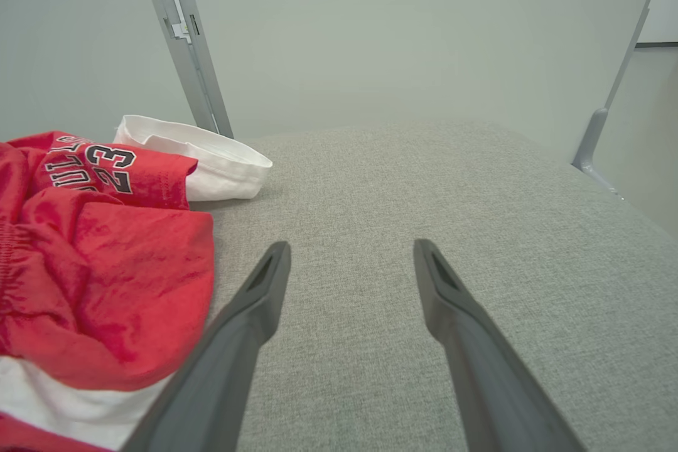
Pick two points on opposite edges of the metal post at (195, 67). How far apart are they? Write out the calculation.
Actual size: about 7.5 cm
Edges: (177, 73), (212, 63)
Size in pixels = sqrt((212 - 177)^2 + (73 - 63)^2) = 36 px
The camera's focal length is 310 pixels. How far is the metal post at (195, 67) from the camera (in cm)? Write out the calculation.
Distance = focal length * actual size / size in pixels = 310 * 7.5 / 36 = 64.6 cm
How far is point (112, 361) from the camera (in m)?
0.144
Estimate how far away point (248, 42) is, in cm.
62.6
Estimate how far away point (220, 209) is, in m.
0.278
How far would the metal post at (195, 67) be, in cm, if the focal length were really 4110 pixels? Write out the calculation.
Distance = focal length * actual size / size in pixels = 4110 * 7.5 / 36 = 856.2 cm
